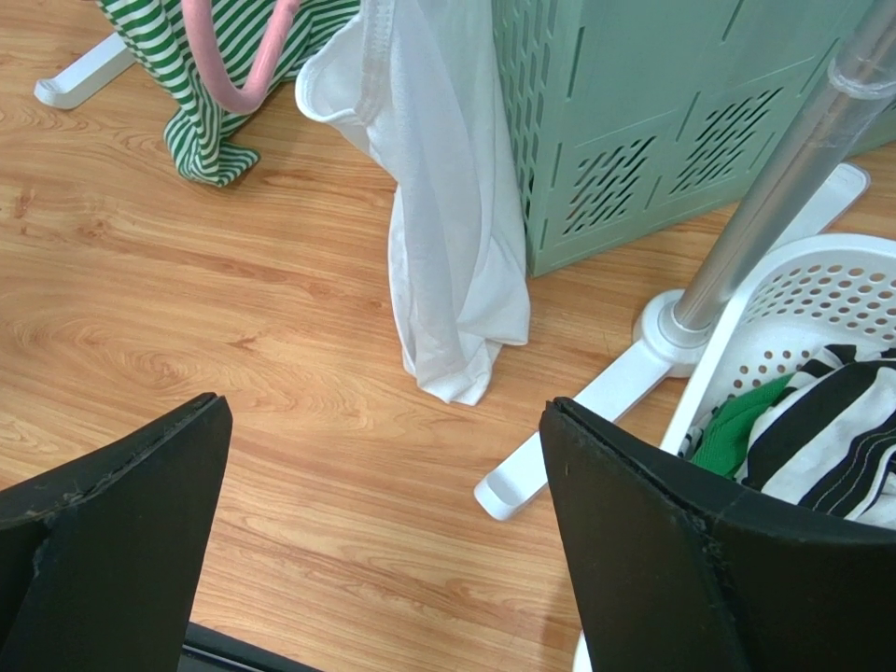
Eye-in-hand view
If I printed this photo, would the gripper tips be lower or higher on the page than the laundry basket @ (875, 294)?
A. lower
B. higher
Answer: A.
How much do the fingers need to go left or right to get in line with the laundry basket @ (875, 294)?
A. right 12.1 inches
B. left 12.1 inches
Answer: A.
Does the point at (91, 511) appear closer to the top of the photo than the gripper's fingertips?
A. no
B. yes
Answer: A.
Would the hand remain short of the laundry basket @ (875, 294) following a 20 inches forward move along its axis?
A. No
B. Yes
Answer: A.
